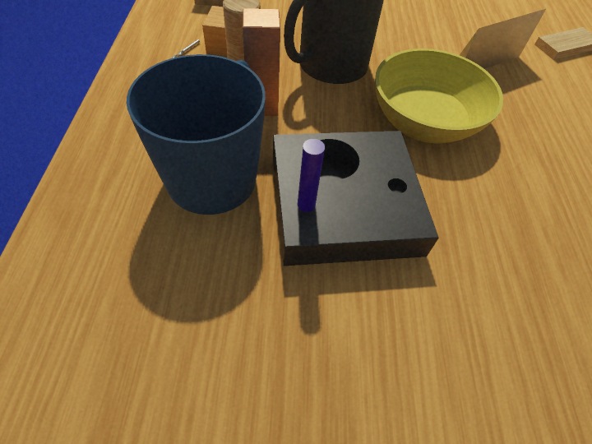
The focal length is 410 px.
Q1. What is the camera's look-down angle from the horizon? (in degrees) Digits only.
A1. 55

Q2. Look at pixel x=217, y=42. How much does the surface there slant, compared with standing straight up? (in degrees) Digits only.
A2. 0

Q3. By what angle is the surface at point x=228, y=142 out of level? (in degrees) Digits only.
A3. 87

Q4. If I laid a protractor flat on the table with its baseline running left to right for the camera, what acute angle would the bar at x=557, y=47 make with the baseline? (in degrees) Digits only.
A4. 23

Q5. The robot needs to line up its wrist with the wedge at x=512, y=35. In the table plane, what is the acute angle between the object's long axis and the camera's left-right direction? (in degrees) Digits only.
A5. 28

